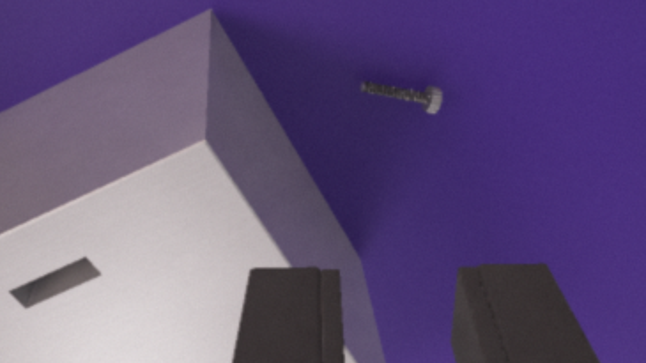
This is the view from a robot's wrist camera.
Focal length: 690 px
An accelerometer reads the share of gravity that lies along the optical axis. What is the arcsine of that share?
approximately 53 degrees
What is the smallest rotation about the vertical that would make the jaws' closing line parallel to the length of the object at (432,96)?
approximately 16 degrees
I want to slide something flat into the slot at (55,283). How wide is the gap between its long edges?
approximately 0.7 centimeters
